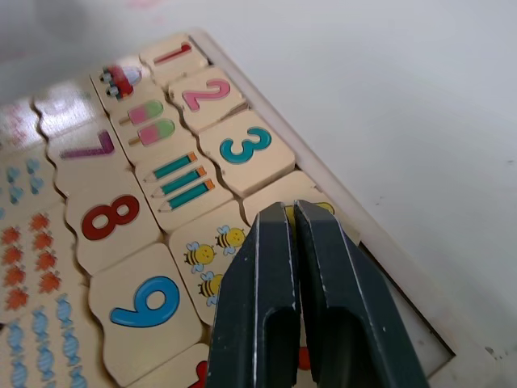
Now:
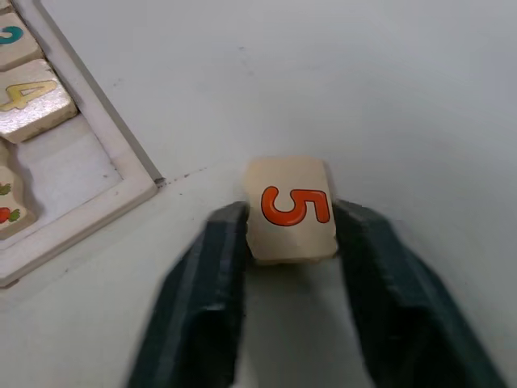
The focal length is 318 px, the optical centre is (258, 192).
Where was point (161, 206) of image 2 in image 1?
out of view
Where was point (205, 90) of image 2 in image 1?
[502, 228]
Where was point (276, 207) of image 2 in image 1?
out of view
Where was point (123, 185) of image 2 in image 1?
[456, 362]
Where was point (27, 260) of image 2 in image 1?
out of view
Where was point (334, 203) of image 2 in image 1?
out of view
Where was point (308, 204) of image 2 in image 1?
out of view
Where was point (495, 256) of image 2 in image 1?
out of view
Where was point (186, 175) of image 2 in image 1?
out of view
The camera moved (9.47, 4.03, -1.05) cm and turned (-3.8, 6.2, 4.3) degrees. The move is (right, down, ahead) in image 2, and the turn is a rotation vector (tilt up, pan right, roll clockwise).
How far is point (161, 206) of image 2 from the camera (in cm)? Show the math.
In image 1: out of view, so can't triangulate
Depth: about 10.5 cm
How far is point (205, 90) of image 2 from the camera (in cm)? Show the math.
In image 1: (502, 228)
Lens distortion: small
With the camera's turn undone = (502, 228) rotated by (3.8, -6.2, -4.3) degrees = (452, 189)
Disparity in x = 452 - 205 = 247 px
Pixels from centre = 452 - 258 = 194 px
Depth = (focal length * move right - pixels from centre * move ahead) / disparity = (318 * 9.47 - 194 * (-1.05)) / 247 = (3011.46 - (-203.7)) / 247 = 3215.16 / 247 = 13.0 cm
